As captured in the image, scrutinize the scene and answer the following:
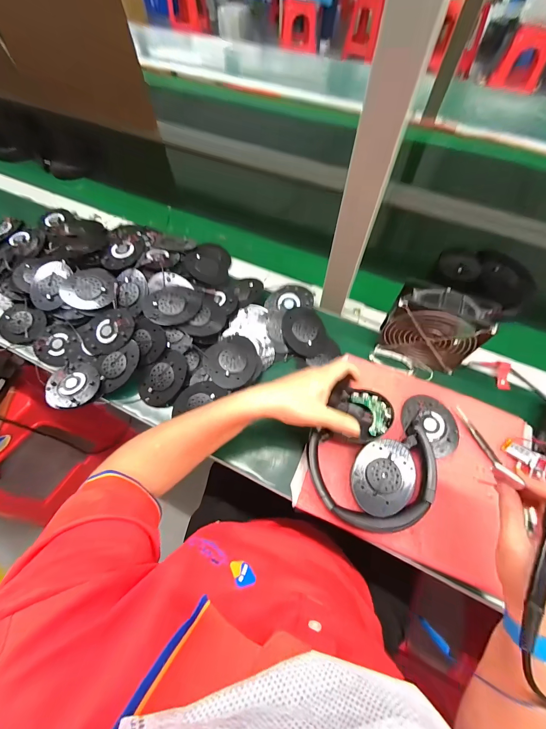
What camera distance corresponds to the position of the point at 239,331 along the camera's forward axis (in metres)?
0.47

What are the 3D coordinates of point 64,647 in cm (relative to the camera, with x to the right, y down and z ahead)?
(-11.3, 15.3, 15.9)

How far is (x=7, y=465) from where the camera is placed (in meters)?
0.96

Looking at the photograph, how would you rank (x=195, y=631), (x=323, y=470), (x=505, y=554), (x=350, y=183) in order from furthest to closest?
1. (x=323, y=470)
2. (x=350, y=183)
3. (x=505, y=554)
4. (x=195, y=631)

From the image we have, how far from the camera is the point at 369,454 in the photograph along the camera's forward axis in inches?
14.30

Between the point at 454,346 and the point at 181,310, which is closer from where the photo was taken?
the point at 454,346

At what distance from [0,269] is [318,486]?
0.65 metres

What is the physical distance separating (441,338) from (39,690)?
1.542 ft

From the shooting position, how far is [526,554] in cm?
25.7

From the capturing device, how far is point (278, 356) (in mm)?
469

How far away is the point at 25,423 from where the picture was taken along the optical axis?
0.72 meters

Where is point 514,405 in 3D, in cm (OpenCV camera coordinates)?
(36.4, 6.1, 44.1)

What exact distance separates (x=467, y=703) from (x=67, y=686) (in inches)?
15.23

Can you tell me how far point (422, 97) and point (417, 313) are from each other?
0.77m

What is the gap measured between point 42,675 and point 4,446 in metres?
0.76

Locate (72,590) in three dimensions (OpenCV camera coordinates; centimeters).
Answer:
(-12.7, 14.3, 18.6)

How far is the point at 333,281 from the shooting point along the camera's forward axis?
44.7cm

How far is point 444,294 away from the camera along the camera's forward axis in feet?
1.24

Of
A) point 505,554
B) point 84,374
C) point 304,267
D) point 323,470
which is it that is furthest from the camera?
point 304,267

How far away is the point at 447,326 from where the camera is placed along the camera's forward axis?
0.38 m

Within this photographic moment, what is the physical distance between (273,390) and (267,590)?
0.633 ft

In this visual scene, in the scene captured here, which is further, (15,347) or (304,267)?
(304,267)

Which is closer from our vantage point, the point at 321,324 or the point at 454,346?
the point at 454,346
